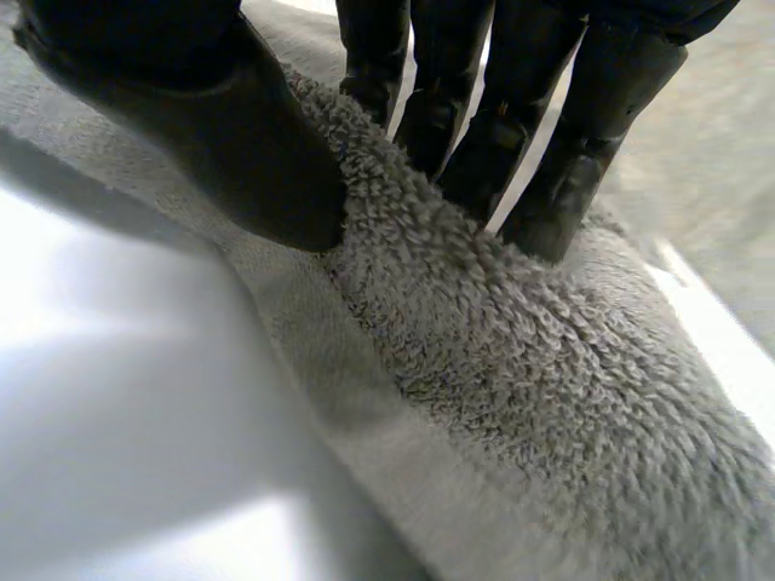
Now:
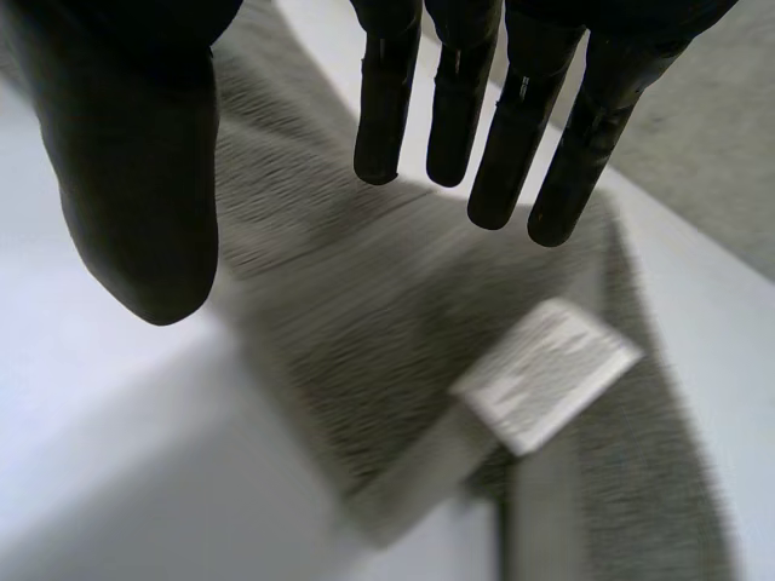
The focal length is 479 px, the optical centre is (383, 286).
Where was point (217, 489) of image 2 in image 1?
out of view
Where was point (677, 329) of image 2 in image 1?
out of view
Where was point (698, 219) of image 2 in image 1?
out of view
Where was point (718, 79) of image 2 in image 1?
out of view
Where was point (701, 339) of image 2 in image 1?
out of view
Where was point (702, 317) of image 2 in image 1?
out of view
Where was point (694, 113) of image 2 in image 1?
out of view
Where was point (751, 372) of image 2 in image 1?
out of view
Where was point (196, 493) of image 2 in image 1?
out of view
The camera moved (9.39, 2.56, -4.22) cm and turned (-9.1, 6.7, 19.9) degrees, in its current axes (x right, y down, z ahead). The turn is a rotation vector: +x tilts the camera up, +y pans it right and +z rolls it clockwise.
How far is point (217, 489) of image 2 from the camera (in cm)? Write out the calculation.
Match in image 1: out of view, so can't triangulate
Estimated depth ≈ 19.2 cm
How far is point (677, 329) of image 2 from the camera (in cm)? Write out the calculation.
Match in image 1: out of view, so can't triangulate
Estimated depth ≈ 36.4 cm
